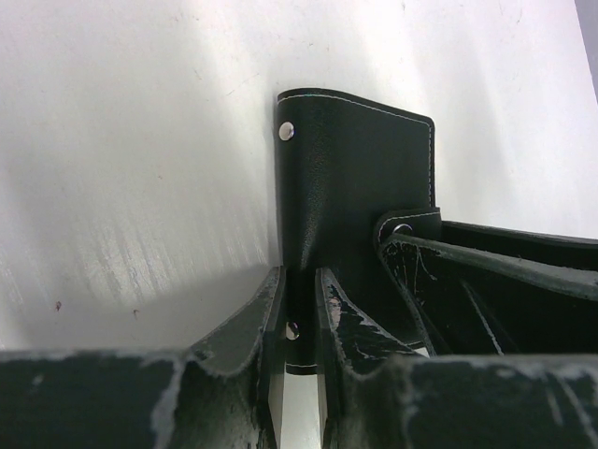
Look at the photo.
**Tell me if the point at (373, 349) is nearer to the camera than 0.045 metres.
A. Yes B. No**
B.

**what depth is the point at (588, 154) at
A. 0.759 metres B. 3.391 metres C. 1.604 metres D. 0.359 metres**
D.

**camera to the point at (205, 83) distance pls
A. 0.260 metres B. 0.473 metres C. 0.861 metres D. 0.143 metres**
D.

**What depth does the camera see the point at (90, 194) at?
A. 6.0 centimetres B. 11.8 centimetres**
B.

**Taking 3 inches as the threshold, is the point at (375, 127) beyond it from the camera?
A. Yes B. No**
A.

